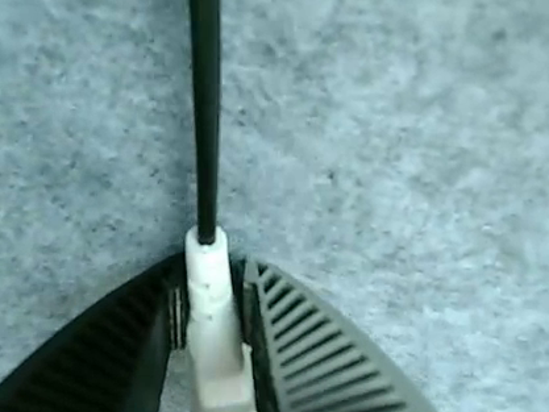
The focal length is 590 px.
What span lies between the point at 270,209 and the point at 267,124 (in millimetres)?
19

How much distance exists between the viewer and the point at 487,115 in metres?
0.102

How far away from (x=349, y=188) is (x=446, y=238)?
0.076 ft

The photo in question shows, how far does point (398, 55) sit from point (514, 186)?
36 mm

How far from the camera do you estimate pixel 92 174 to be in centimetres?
10.7

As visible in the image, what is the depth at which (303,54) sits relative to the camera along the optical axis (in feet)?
0.309

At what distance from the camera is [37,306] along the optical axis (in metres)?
0.126

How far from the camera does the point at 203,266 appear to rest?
114 millimetres

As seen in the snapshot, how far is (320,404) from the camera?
3.45 inches

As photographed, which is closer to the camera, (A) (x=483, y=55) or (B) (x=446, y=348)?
(A) (x=483, y=55)

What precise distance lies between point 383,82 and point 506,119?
2.2 centimetres

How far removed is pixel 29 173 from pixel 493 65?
0.081 m

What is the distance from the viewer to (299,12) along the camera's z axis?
3.55 inches

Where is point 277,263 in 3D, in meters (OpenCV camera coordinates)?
(0.001, 0.012, 0.124)

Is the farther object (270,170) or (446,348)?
(446,348)

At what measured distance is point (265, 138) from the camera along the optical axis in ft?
0.342

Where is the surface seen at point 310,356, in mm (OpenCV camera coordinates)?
(6, 24, 97)

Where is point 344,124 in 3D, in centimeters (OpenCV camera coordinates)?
(1.2, -1.4, 10.2)

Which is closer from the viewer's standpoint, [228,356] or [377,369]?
[377,369]

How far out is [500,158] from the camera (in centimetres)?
10.8
